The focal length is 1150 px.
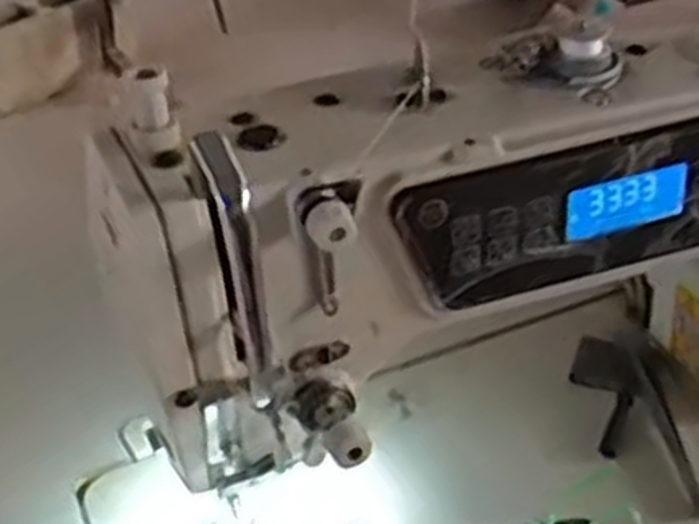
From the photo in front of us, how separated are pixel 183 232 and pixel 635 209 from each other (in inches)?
7.16

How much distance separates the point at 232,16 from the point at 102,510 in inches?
61.28

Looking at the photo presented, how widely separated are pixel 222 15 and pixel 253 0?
0.084 meters

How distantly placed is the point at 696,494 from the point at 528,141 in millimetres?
214

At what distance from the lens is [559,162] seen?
1.409 feet

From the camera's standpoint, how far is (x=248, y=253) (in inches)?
15.09

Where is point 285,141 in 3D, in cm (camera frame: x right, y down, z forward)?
(-2.3, -4.5, 43.0)

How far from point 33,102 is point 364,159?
6.048ft

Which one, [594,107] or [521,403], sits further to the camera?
[521,403]

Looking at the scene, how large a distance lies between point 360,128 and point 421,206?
0.037 metres

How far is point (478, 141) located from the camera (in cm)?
42.3

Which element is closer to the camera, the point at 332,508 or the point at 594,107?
the point at 594,107

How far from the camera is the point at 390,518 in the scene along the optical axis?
0.559 metres

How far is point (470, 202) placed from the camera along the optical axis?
426 mm

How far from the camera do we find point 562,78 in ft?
1.492

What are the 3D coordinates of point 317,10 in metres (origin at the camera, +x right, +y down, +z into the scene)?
(-0.050, -0.414, 1.904)

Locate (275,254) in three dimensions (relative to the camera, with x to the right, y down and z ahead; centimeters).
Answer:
(-2.6, -0.3, 41.6)

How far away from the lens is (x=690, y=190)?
45.7 cm

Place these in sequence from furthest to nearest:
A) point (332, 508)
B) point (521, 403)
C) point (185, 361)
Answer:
1. point (521, 403)
2. point (332, 508)
3. point (185, 361)

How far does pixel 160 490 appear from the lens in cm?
56.6

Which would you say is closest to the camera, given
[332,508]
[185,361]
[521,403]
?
[185,361]

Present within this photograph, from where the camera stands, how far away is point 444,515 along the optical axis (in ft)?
1.871
